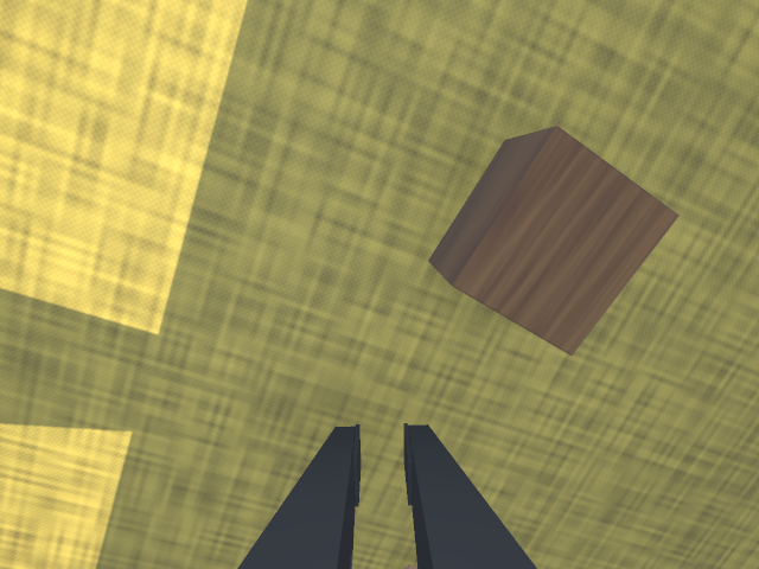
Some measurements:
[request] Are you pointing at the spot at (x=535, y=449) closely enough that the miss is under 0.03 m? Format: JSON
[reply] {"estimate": false}
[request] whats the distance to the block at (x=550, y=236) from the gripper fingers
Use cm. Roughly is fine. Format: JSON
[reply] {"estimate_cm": 8}
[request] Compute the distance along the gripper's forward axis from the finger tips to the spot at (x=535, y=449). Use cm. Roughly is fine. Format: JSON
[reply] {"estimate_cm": 1}
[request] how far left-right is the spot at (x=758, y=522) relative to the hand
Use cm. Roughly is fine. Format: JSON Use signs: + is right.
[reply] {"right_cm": 15}
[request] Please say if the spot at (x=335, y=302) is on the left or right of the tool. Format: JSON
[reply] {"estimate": "left"}
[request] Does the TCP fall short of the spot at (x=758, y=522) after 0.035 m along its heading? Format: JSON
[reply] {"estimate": false}
